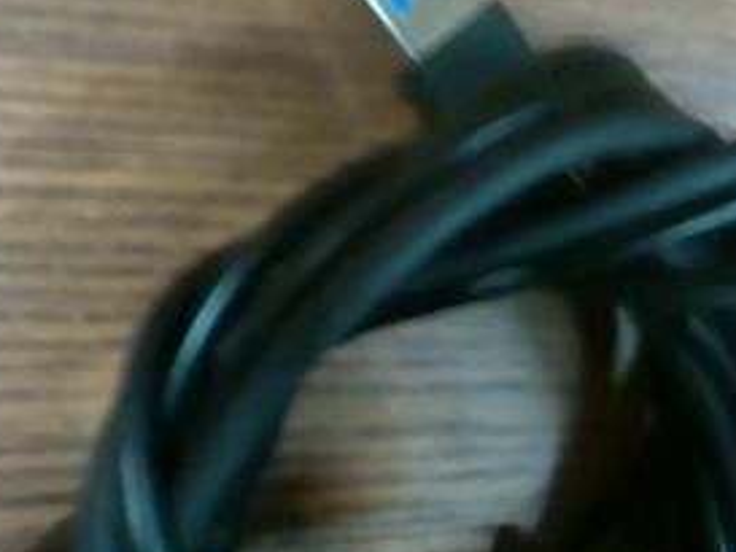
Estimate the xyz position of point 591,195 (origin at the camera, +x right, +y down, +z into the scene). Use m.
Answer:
(0.023, -0.009, 0.094)

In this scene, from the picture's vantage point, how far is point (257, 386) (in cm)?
8.7

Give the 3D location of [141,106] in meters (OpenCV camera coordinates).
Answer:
(-0.025, -0.019, 0.094)

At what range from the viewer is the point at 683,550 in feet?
0.359

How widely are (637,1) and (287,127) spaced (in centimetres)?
5.0

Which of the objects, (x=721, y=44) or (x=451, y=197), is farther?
(x=721, y=44)

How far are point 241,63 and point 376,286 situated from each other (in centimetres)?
3.1

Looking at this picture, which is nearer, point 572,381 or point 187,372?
point 187,372

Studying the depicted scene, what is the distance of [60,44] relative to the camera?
0.091 meters

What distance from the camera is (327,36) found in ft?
0.330

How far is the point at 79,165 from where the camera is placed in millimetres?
93

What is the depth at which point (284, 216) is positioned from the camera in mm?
97

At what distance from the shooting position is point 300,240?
93 millimetres

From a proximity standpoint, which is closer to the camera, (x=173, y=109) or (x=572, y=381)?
(x=173, y=109)

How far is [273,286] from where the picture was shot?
0.298 ft

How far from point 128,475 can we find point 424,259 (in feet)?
0.120

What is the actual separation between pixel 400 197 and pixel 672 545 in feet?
0.185

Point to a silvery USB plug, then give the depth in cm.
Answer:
(432, 1), 10.3 cm
